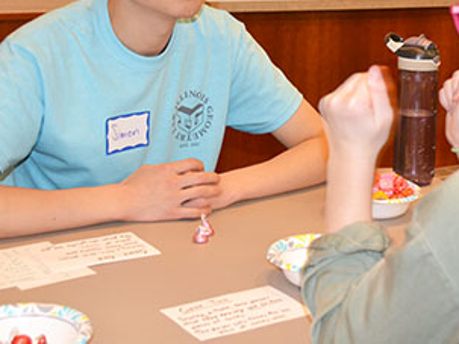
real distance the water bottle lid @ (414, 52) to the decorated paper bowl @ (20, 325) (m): 0.90
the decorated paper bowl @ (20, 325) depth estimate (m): 1.50
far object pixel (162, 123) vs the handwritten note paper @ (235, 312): pixel (162, 123)
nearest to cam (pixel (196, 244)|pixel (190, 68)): pixel (196, 244)
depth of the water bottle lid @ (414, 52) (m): 2.18
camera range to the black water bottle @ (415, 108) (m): 2.22
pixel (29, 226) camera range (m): 1.80
